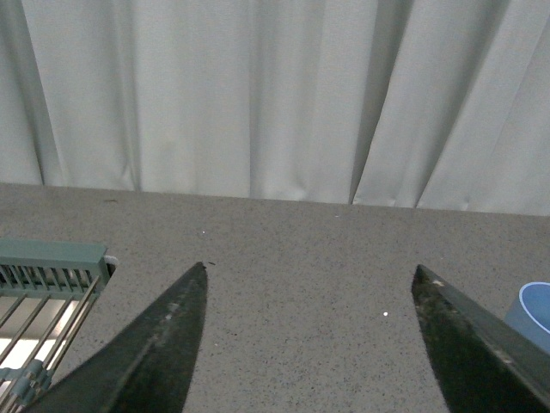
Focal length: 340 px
Check whether the spot at (127, 375) lies at a greater depth than the spot at (257, 86). Return JSON.

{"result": false}

Quick one: depth of the spot at (48, 212) (mm)? Return JSON.

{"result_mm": 574}

Can you tell if the spot at (155, 31) is more than 200 millimetres away from the camera? Return JSON.

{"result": true}

How far is the spot at (354, 37) from me, looking through this camera (mm)? Return JSON.

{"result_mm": 494}

How far into the scene is the spot at (476, 375), counting from the camera (mm)? Return JSON.

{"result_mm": 71}

Please determine how far apart the spot at (257, 86) and the spot at (155, 31) are. Measure in mm. Return JSON.

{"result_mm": 169}

Estimate the distance that separates the spot at (127, 375) and the spot at (476, 375). Measure in mm. Return JSON.

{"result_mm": 69}

The spot at (253, 193) — depth (mm)? Return JSON.

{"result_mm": 658}

